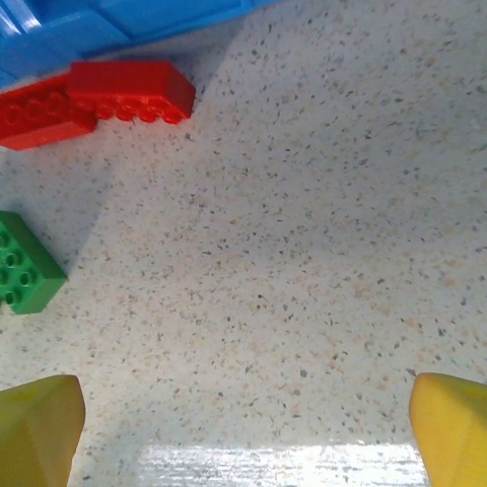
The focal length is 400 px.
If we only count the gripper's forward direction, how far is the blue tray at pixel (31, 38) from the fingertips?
161 millimeters
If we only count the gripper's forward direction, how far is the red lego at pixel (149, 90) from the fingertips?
149 millimeters
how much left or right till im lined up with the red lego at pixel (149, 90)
Left: 48 millimeters
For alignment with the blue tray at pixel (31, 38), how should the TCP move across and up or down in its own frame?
Left: 109 millimeters, then up: 79 millimeters
